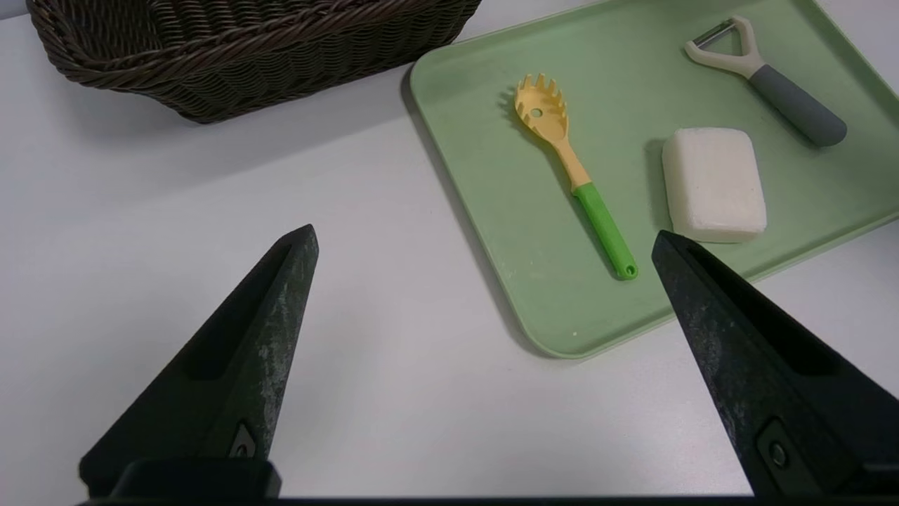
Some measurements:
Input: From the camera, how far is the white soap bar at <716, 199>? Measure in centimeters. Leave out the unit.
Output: 31.5
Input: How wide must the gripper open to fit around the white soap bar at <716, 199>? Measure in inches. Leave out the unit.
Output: 2.5
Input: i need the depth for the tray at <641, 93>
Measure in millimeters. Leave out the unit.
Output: 376
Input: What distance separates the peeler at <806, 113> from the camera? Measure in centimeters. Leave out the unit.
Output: 35.6
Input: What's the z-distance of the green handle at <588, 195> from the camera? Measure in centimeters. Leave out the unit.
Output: 32.8
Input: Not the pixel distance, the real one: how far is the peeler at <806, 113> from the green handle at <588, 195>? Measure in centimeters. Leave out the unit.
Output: 19.8
